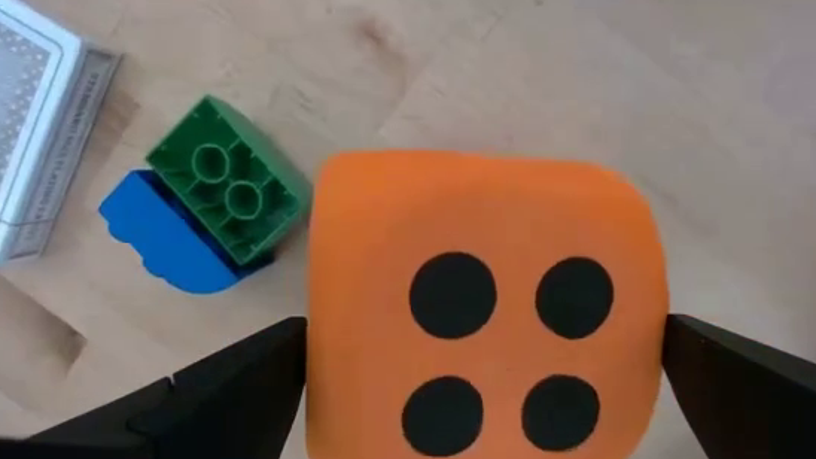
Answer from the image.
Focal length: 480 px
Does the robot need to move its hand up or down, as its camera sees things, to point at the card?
Move up in the image.
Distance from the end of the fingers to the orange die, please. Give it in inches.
Looks like 1 in.
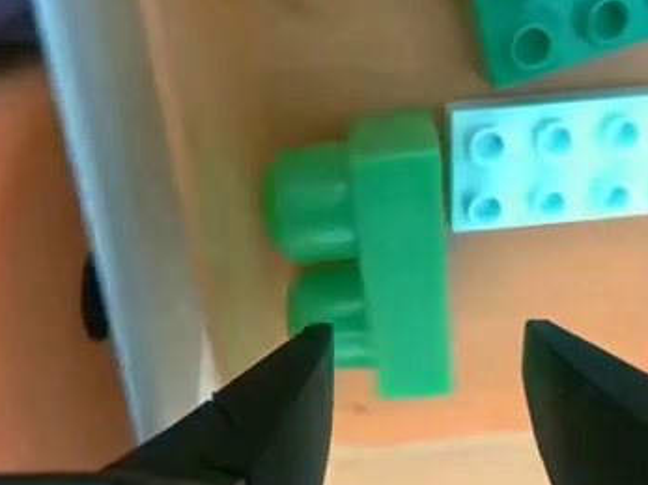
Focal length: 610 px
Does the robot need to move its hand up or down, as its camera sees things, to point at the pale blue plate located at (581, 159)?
Move up in the image.
